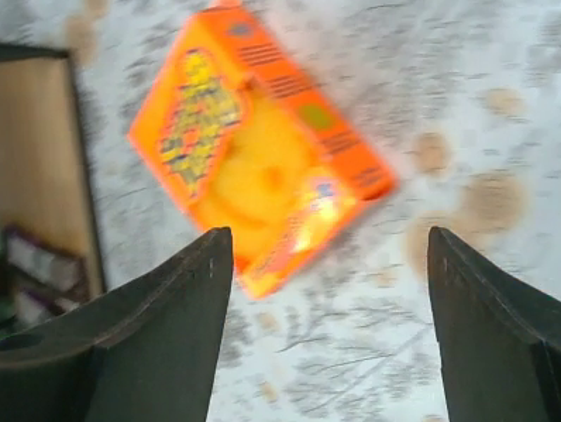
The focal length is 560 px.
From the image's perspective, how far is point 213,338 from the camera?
0.132 meters

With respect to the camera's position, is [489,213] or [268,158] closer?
[489,213]

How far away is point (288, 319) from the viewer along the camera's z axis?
38.4 cm

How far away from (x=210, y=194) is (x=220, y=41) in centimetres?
9.0

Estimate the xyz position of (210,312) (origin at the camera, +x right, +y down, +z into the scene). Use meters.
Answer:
(-0.015, 0.023, 0.128)

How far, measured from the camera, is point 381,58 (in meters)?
0.276

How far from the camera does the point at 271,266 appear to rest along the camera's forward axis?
0.314 m

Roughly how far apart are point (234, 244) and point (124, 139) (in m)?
0.156

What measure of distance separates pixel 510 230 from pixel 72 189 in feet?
1.159

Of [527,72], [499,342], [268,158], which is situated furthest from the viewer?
[268,158]

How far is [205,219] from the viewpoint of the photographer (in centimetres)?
34.0

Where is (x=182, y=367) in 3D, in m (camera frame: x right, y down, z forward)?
(-0.018, 0.029, 0.107)

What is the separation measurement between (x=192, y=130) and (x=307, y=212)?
87 millimetres

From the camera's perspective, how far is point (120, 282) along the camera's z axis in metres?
0.501

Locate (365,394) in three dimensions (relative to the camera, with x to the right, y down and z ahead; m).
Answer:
(0.055, 0.118, 0.361)

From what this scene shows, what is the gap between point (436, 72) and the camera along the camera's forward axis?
10.23 inches

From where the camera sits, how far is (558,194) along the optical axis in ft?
0.796

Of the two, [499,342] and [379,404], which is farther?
[379,404]

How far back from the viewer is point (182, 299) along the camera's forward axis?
10.5 cm

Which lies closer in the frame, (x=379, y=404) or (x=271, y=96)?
(x=271, y=96)

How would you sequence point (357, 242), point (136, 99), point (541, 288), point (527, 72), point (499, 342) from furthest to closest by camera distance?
point (136, 99), point (357, 242), point (541, 288), point (527, 72), point (499, 342)

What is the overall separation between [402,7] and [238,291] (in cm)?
23.1

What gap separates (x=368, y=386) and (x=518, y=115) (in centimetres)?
20.0
